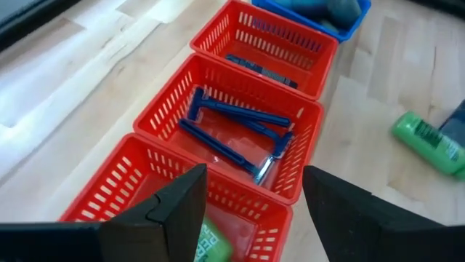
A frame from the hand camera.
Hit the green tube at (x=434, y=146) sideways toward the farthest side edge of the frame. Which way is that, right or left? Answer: left
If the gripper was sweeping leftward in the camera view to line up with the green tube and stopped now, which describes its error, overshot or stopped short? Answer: overshot
